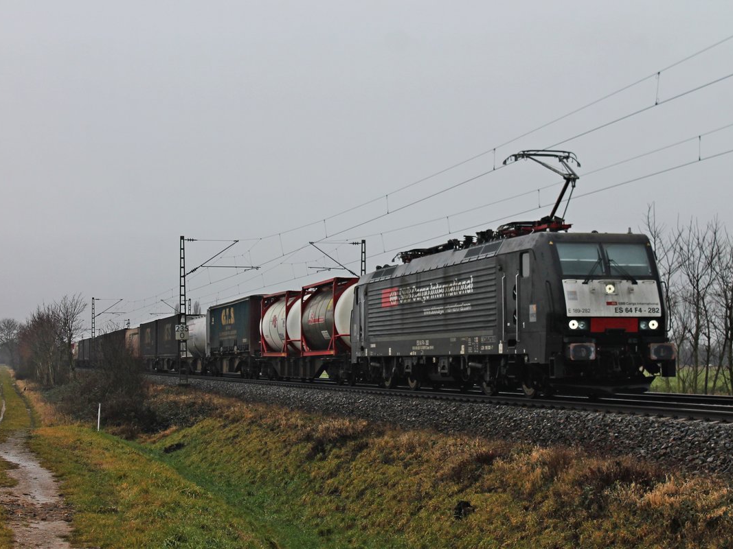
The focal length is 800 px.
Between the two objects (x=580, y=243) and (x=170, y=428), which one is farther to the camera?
(x=170, y=428)

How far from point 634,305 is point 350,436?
737cm

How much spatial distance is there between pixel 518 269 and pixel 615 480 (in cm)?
777

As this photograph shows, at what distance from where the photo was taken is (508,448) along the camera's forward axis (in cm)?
1445

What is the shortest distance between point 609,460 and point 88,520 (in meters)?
8.08

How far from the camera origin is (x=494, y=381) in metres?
20.1

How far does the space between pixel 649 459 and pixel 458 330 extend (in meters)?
9.15

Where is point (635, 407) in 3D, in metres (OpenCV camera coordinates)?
(5.06, 2.50, 15.06)

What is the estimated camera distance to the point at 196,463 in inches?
1000

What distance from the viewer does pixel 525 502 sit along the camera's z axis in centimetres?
1245

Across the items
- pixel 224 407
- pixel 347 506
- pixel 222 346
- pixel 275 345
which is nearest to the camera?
pixel 347 506

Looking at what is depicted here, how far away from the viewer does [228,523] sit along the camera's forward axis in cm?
1436

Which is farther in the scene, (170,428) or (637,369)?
(170,428)

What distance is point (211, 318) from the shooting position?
48093 mm

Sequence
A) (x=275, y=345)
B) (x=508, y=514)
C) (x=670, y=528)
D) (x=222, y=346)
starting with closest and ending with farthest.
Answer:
(x=670, y=528) < (x=508, y=514) < (x=275, y=345) < (x=222, y=346)

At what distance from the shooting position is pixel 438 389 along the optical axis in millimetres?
24944

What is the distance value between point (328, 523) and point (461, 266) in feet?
25.7

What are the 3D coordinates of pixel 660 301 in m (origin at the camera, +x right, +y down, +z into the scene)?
(6.53, 0.60, 17.81)

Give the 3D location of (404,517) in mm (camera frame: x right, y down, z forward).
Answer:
(717, 4533, 14862)

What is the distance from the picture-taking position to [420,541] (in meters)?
13.7

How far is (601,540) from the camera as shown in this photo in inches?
413

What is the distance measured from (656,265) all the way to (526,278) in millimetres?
2954

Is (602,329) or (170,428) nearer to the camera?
(602,329)
